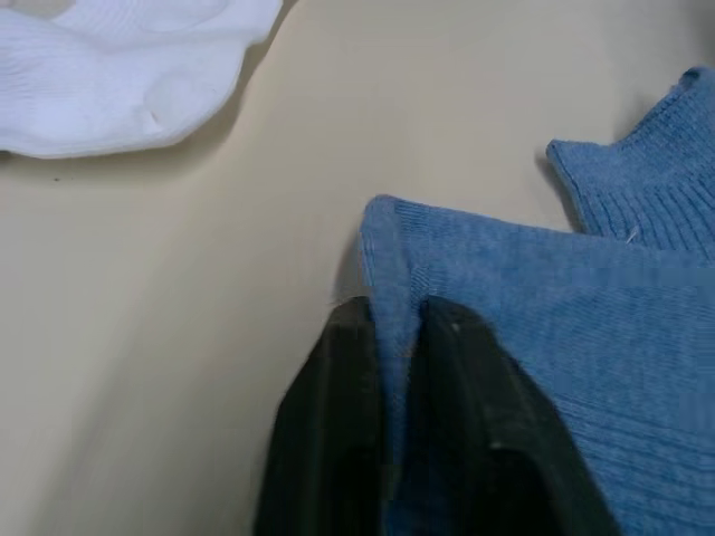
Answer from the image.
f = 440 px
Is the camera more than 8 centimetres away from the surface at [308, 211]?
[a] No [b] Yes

b

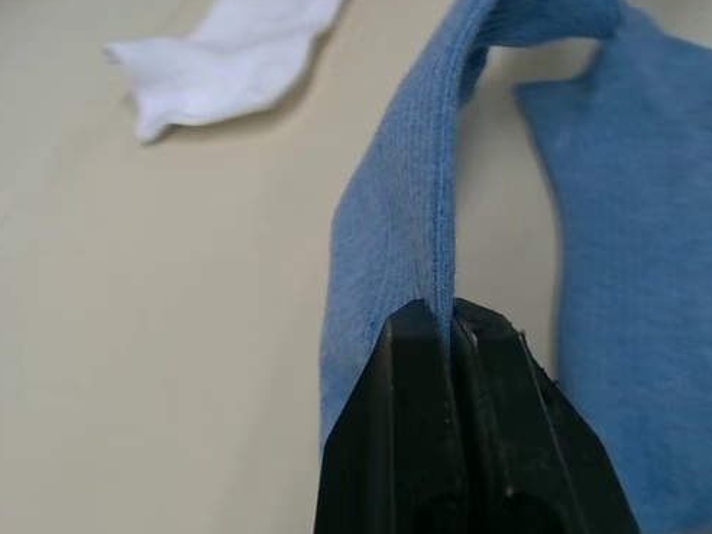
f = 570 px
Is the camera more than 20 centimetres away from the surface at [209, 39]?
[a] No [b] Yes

b

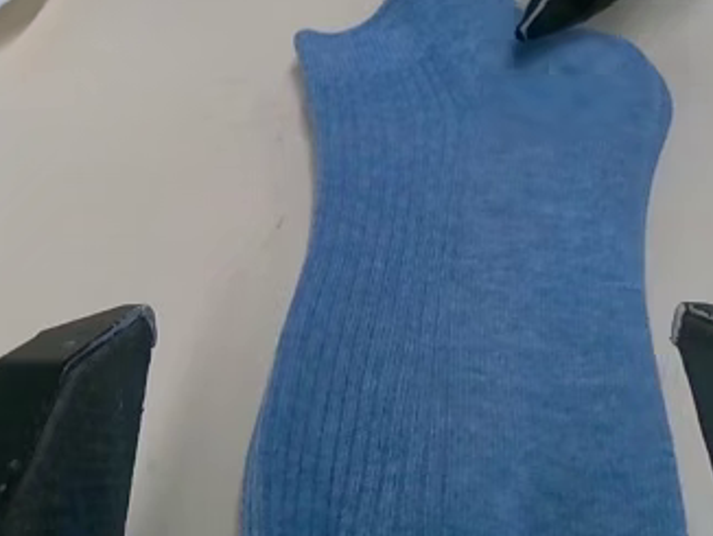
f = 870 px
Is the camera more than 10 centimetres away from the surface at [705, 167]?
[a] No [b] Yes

b

